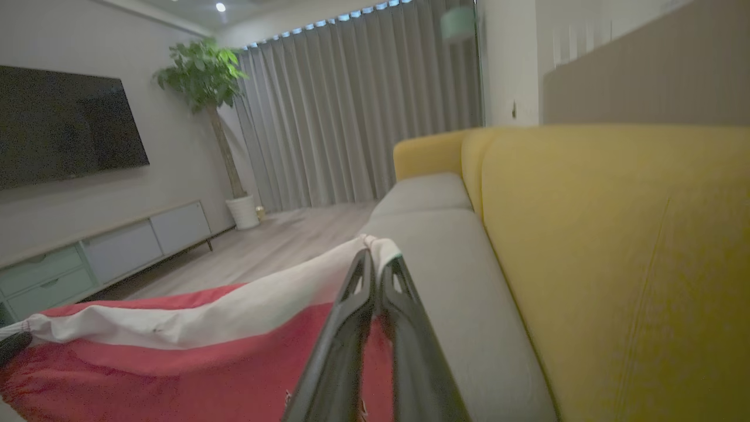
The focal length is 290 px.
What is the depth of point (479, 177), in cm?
138.2
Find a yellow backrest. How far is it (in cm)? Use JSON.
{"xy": [615, 264], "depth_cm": 30.8}
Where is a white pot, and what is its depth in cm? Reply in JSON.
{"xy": [243, 212], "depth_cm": 334.8}
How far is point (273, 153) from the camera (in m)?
3.896
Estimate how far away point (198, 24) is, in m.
3.233
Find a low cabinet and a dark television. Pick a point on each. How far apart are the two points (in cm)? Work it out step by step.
Low cabinet: pixel (105, 251), depth ≈ 186.8 cm
Dark television: pixel (64, 135), depth ≈ 190.4 cm
Difference in the image plane ≈ 88.7 cm
Depth difference = 190.4 - 186.8 = 3.6 cm
Distance = √(difference in the image plane² + depth difference²) = √(88.7² + 3.6²) = 88.8 cm
